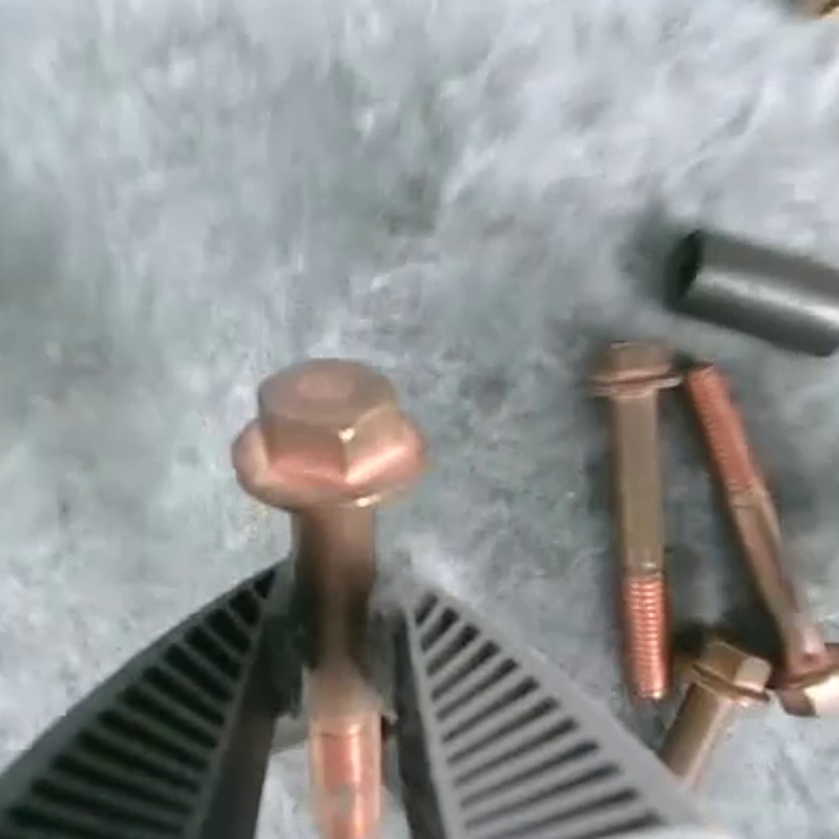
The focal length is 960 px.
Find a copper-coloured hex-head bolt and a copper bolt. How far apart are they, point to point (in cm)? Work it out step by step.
Copper-coloured hex-head bolt: pixel (635, 369), depth ~ 19.3 cm
Copper bolt: pixel (333, 443), depth ~ 10.5 cm
Gap across the image ~ 5.9 cm
Depth gap = 19.3 - 10.5 = 8.8 cm
Total distance = sqrt(gap across the image**2 + depth gap**2) = sqrt(5.9**2 + 8.8**2) = 10.6 cm
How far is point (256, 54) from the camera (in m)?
0.194
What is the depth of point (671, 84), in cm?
19.7
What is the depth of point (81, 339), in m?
0.198
